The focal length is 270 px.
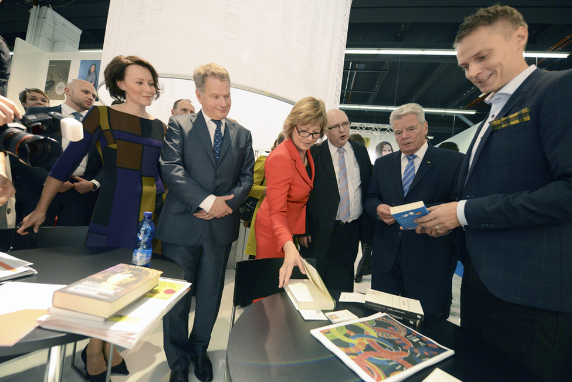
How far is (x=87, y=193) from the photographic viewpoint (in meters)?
2.38

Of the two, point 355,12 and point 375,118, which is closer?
point 355,12

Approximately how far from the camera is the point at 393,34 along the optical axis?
658cm

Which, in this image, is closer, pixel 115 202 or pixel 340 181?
pixel 115 202

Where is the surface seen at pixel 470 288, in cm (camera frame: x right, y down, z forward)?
(83, 44, 122)

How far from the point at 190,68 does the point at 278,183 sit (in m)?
0.79

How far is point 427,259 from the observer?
1.74m

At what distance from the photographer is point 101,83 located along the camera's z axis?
126 centimetres

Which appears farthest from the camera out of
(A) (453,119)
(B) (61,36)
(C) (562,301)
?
(A) (453,119)

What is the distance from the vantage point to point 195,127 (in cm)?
161

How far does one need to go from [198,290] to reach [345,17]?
5.74 ft

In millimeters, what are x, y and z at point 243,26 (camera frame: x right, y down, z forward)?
(-154, -599, 986)

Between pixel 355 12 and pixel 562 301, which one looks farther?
pixel 355 12

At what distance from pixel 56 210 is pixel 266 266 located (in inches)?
80.3

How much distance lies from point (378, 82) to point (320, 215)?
30.7 ft

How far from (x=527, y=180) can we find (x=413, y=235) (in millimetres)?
785

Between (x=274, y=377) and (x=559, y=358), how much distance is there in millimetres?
1030

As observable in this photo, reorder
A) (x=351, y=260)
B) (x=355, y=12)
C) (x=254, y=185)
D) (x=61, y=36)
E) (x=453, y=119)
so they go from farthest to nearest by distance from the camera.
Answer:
(x=453, y=119)
(x=61, y=36)
(x=355, y=12)
(x=254, y=185)
(x=351, y=260)

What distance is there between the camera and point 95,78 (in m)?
5.25

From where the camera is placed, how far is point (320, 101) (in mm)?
1607

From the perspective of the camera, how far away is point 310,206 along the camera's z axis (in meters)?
2.03

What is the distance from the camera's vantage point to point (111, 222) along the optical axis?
150cm

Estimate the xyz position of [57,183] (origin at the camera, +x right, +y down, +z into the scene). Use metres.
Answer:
(-1.25, -0.04, 1.47)
